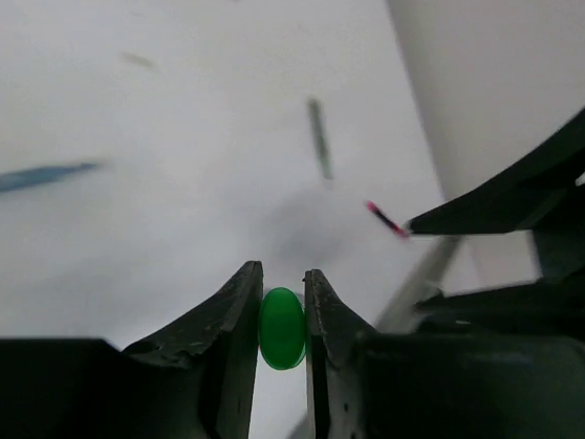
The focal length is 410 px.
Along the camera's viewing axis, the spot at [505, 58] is 705mm out.
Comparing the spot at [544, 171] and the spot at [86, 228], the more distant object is the spot at [86, 228].
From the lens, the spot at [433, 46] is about 764mm away.
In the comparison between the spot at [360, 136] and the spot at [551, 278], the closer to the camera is the spot at [551, 278].
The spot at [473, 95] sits 760mm from the camera.
